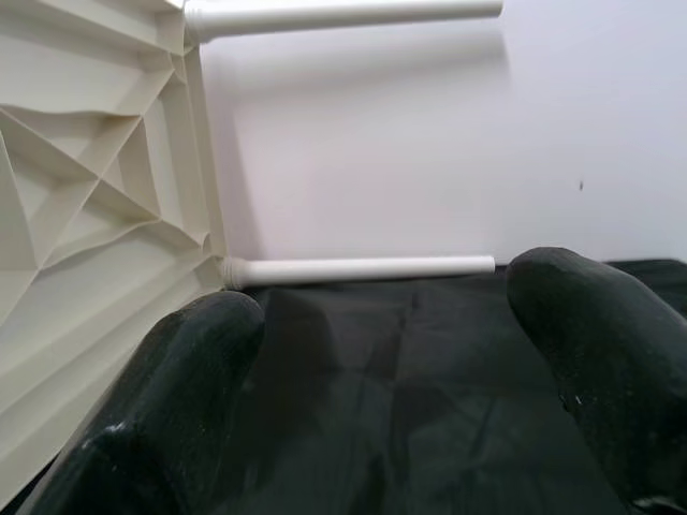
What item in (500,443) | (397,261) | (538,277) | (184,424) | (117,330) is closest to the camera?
(184,424)

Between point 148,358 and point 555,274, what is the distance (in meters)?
0.073

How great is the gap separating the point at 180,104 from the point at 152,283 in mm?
197

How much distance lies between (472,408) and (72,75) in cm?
36.9

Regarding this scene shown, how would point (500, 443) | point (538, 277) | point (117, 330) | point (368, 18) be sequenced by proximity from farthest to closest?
1. point (368, 18)
2. point (117, 330)
3. point (500, 443)
4. point (538, 277)

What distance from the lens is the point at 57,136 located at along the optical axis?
29.2cm

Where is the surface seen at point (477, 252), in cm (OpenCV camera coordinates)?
(18.9, 0.4, 60.9)

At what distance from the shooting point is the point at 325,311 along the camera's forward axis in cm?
48.9

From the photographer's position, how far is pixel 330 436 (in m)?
0.276

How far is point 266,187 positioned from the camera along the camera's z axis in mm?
634

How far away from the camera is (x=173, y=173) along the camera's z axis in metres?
0.464

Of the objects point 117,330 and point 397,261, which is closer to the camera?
point 117,330

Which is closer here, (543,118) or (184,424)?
(184,424)

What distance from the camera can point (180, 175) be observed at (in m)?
0.483

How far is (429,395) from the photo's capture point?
1.032ft

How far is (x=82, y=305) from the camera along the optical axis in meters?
0.322

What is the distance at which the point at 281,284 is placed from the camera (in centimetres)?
60.9

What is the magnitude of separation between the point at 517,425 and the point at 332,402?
12.6 cm

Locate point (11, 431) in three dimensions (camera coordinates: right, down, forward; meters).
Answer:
(-0.200, 0.110, 0.260)

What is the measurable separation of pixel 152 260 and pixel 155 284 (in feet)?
0.080

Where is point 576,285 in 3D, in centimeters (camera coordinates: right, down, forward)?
(4.2, 0.6, 7.6)

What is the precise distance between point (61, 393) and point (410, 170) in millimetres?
466

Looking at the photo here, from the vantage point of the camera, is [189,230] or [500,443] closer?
[500,443]
